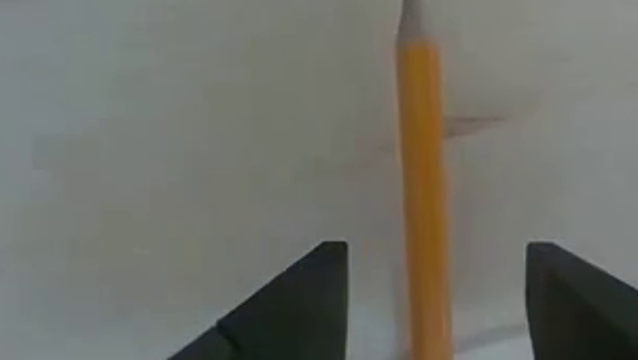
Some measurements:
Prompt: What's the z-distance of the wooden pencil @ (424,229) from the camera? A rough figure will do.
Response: I'd say 14 centimeters.

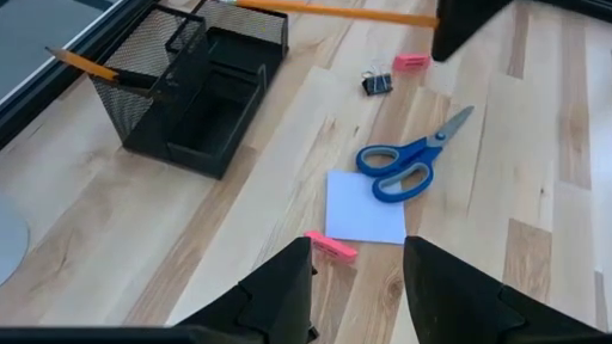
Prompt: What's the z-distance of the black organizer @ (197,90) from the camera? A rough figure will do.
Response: I'd say 41 centimeters.

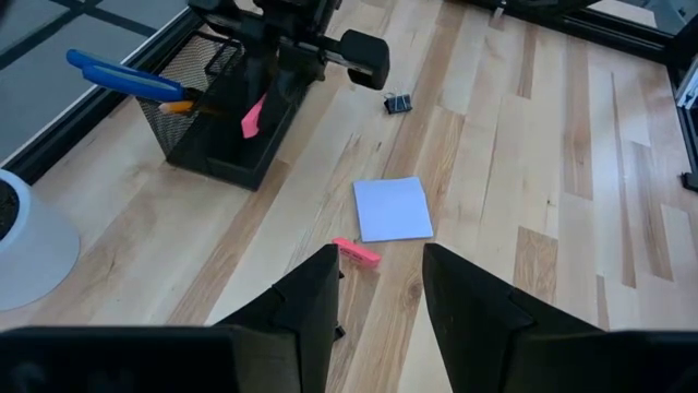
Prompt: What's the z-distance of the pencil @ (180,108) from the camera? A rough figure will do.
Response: I'd say 29 centimeters.

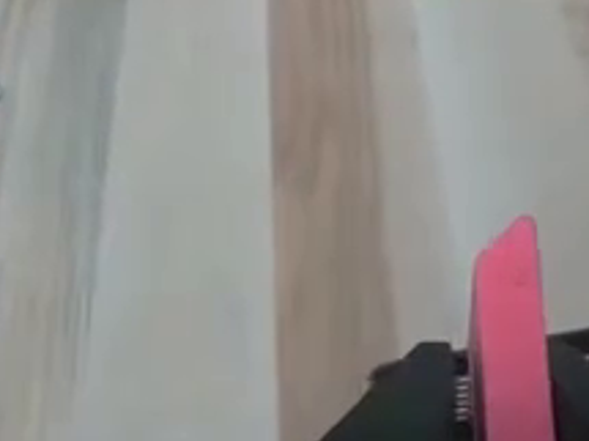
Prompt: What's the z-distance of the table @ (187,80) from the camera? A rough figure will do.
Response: I'd say 26 centimeters.

